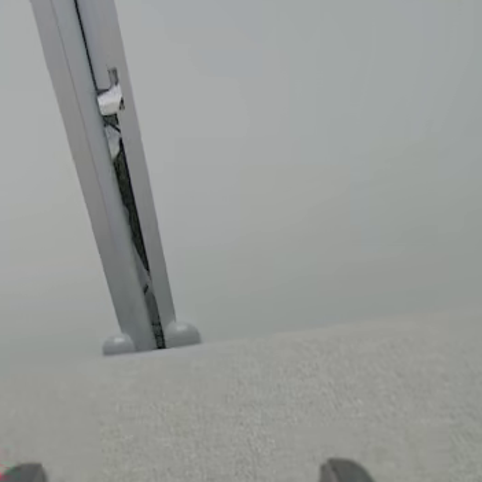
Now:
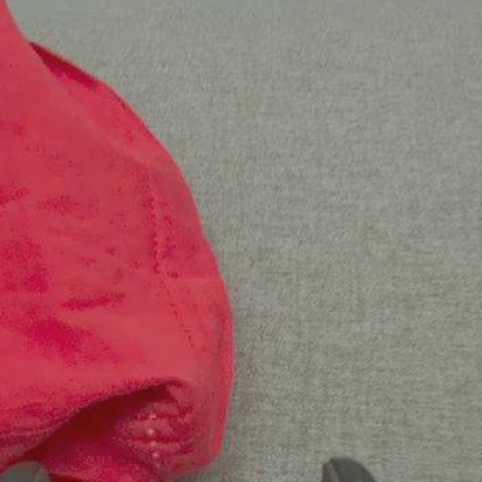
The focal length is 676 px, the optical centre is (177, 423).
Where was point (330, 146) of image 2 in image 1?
[261, 463]
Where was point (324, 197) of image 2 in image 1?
out of view
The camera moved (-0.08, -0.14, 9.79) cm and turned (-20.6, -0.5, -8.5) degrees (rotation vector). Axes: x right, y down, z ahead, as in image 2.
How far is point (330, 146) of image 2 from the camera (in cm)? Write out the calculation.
Match in image 1: (261, 463)
Lens distortion: small
Corrected for the turn = (261, 463) rotated by (20.6, 0.5, 8.5) degrees = (282, 228)
Parallax in y = 228 - 146 = 82 px
Pixels from centre = 228 - 423 = -195 px
Depth = (focal length * move down - pixels from centre * move ahead) / parallax = (676 * (-0.14) - (-195) * 9.79) / 82 = (-94.64 - (-1909.05)) / 82 = 1814.41 / 82 = 22.1 cm
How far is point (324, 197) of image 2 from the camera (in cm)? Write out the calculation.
Match in image 1: out of view, so can't triangulate
Depth by eye: about 20.7 cm
